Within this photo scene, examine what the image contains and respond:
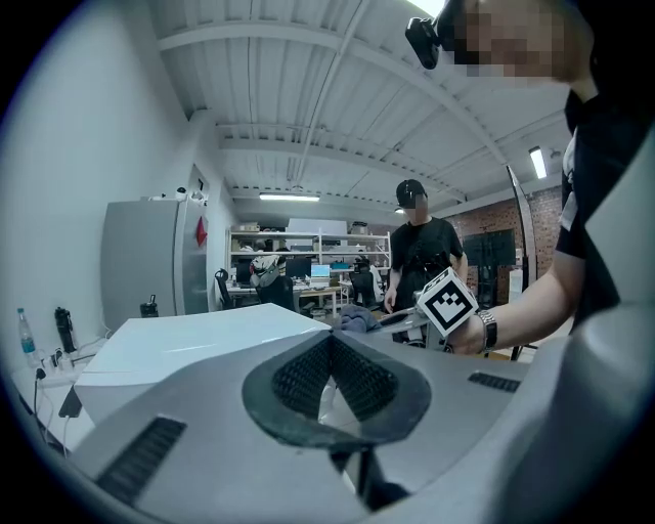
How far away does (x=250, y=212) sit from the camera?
11.316 feet

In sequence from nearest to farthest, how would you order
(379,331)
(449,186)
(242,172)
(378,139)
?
(379,331)
(378,139)
(242,172)
(449,186)

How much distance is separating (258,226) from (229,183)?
1.173 meters

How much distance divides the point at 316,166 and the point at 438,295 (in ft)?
9.586

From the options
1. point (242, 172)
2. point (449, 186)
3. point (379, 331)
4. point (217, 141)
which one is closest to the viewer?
point (379, 331)

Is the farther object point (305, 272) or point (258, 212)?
point (258, 212)

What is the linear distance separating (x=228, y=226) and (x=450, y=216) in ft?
18.566

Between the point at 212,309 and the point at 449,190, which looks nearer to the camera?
the point at 212,309

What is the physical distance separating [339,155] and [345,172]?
66.4 centimetres

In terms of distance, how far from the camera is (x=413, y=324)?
211 mm

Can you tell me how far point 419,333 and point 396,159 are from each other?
2913 mm

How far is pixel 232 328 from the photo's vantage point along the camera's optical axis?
0.295m

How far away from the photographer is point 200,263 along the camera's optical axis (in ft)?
2.805

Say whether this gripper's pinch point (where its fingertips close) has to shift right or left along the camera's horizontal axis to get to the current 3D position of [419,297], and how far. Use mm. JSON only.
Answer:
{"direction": "right", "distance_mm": 154}

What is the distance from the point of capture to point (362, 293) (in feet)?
8.313

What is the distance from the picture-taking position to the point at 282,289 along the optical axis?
153.8cm

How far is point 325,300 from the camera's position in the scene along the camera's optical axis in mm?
3487

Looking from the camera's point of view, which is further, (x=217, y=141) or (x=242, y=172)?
(x=242, y=172)

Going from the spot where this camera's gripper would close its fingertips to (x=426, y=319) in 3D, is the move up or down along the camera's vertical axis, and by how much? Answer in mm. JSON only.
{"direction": "down", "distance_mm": 43}

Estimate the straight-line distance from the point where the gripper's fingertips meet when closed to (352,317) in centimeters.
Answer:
17.1

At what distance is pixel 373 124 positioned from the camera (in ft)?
5.171

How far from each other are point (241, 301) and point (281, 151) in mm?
2589

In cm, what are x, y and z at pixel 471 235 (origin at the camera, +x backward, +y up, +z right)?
(-297.3, 51.0, 352.0)

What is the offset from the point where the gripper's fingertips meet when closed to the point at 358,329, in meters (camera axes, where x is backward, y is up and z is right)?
(-0.136, -0.070, 0.045)

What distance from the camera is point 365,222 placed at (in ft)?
13.825

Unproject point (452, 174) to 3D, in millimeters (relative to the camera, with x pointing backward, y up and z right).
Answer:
(-2432, 1687, 2562)

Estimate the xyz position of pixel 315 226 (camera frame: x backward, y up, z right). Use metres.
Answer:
(-4.038, 0.797, -0.319)
